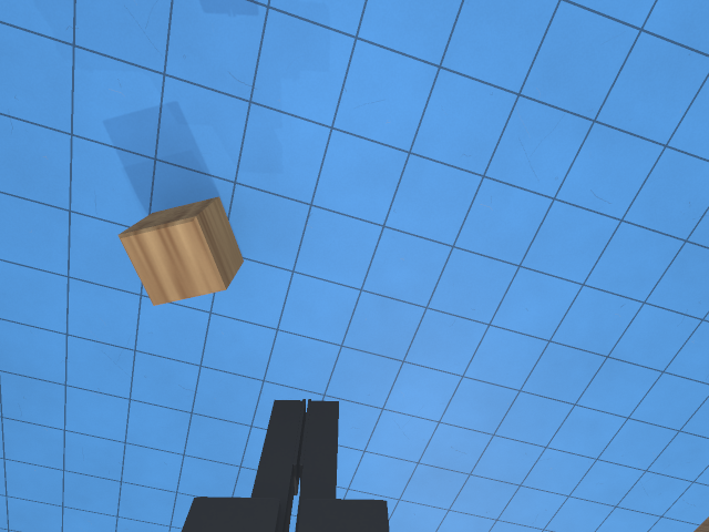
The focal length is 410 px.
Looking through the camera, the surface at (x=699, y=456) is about twenty-six centimetres away.
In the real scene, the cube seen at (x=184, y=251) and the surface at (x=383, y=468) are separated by nineteen centimetres, point to point.
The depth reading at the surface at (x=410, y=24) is sixteen centimetres.
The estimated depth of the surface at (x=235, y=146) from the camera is eighteen centimetres.
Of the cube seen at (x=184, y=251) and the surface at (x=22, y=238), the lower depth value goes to the cube seen at (x=184, y=251).
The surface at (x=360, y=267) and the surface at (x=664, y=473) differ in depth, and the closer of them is the surface at (x=360, y=267).
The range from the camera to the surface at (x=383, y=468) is twenty-six centimetres.
